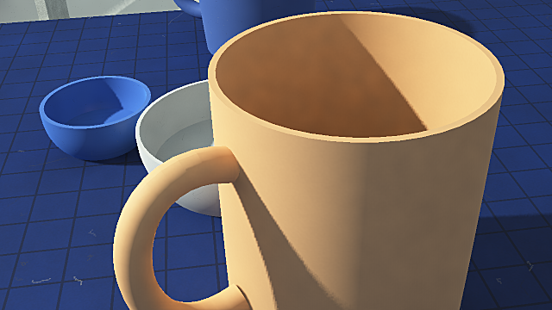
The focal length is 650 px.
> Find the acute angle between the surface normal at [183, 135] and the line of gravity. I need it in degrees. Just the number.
0
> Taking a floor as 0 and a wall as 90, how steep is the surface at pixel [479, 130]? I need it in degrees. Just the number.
90
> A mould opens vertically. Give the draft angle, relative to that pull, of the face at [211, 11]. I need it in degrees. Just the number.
4
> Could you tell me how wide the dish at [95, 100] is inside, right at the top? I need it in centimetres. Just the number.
4.8
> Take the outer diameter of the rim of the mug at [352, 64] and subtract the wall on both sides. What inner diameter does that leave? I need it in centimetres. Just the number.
7.6
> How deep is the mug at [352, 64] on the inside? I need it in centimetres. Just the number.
8.6
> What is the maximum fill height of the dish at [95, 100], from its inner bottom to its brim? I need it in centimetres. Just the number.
1.6
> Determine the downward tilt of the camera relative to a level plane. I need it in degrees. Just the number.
34
